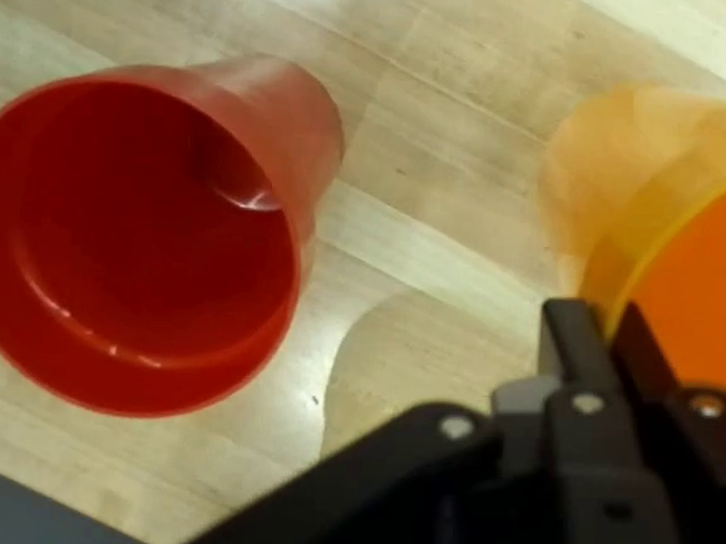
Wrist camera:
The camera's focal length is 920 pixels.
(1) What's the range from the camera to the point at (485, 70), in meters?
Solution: 0.351 meters.
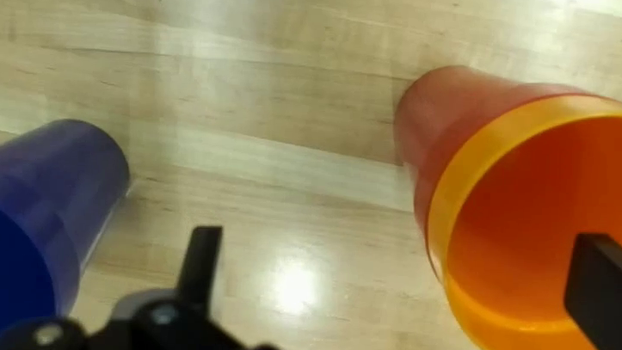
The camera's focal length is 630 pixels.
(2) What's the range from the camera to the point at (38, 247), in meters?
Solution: 0.220 meters.
